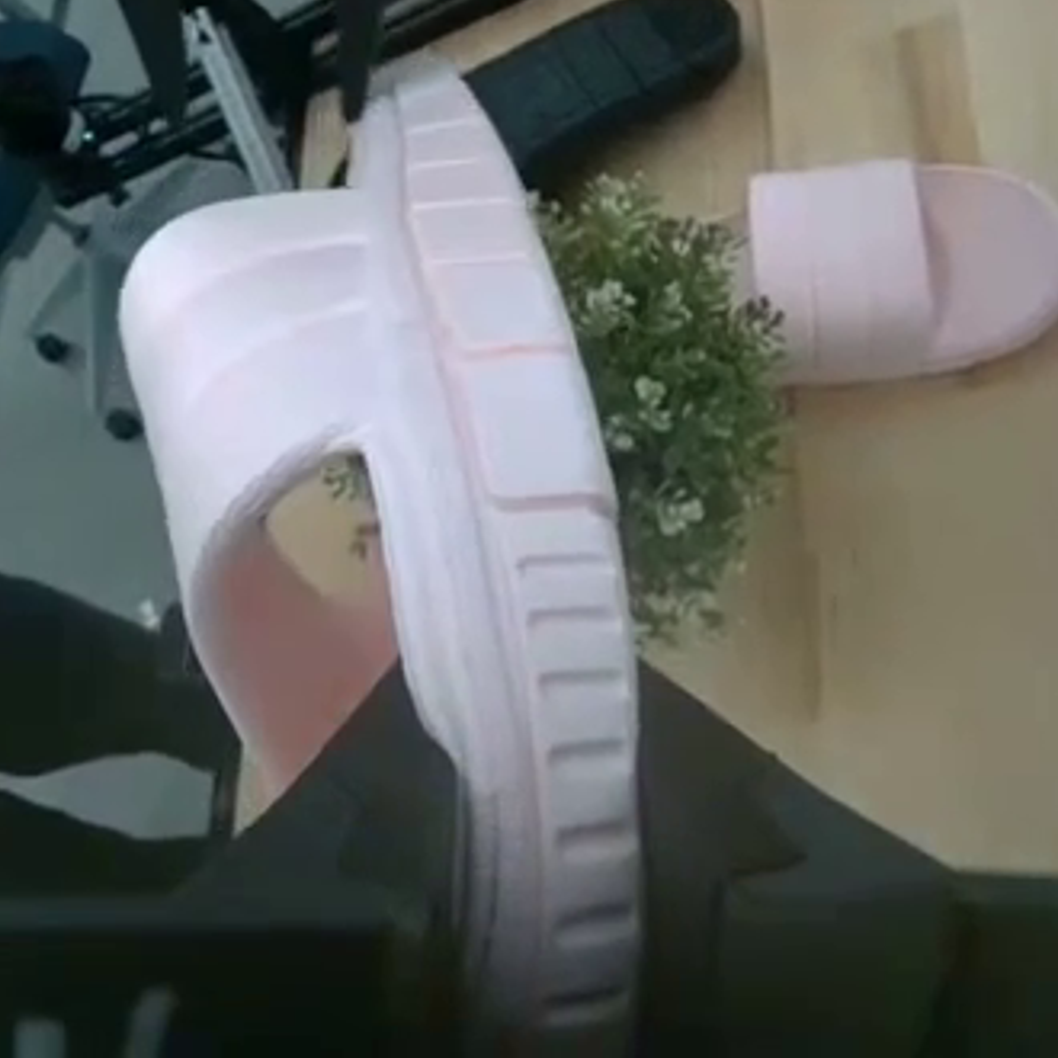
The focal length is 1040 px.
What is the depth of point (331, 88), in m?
0.776
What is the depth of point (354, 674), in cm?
16.0
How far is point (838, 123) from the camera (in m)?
0.526
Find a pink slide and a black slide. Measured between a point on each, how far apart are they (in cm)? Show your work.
Pink slide: pixel (912, 254), depth ≈ 43.7 cm
Black slide: pixel (633, 59), depth ≈ 55.8 cm
Offset across the image ≈ 16.2 cm
Depth offset = 55.8 - 43.7 = 12.1 cm
Distance = sqrt(offset across the image^2 + depth offset^2) = sqrt(16.2^2 + 12.1^2) = 20.2 cm
